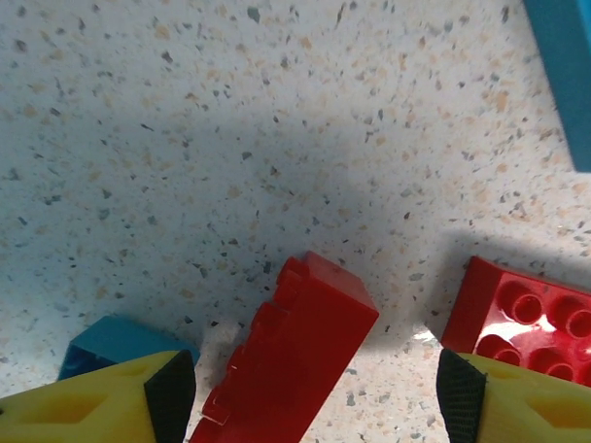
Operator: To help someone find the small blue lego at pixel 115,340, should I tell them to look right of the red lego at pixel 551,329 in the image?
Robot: No.
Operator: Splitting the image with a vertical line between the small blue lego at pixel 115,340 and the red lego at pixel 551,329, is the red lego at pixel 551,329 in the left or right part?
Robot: Right.
